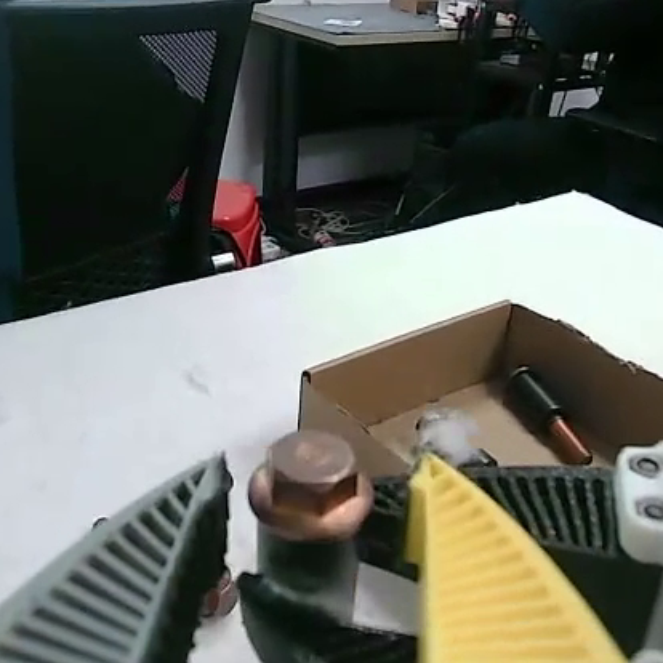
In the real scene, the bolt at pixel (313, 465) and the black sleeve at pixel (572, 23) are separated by 2033 millimeters, point to point.
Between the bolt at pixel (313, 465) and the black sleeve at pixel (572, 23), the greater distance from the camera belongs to the black sleeve.
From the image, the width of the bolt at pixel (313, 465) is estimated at 15 millimeters.
